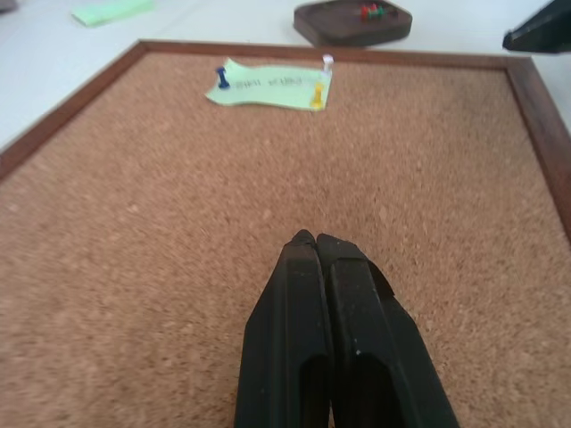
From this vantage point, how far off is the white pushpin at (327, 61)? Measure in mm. 228
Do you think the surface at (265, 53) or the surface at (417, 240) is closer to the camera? surface at (417, 240)
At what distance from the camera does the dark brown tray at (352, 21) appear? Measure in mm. 295
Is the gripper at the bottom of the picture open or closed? The gripper is closed.
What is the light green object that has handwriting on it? It is a piece of note paper.
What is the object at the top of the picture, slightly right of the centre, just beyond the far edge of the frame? A small dark brown tray
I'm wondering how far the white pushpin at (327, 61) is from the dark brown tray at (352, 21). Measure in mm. 98
